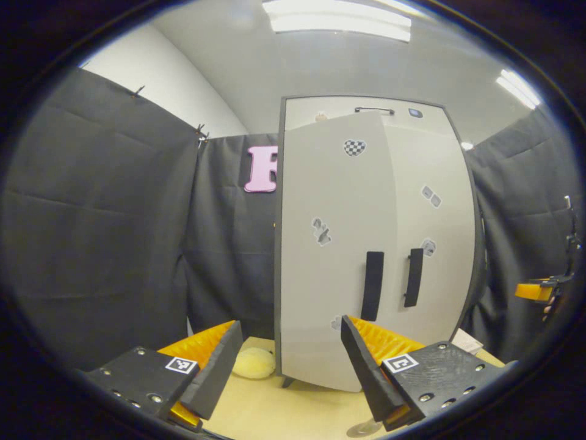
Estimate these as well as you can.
proximity winner the spot at pixel (356, 150) vs the spot at pixel (414, 256)	The spot at pixel (414, 256).
the spot at pixel (152, 104) observed depth	65.1 centimeters.
closer to viewer the spot at pixel (228, 125) vs the spot at pixel (351, 238)	The spot at pixel (351, 238).
spatial distance the spot at pixel (356, 150) to the spot at pixel (221, 176)	83.8 centimeters.
closer to viewer the spot at pixel (221, 176) vs the spot at pixel (336, 191)	The spot at pixel (336, 191).
the spot at pixel (336, 191) / the spot at pixel (351, 238) distance	11.6 centimeters.
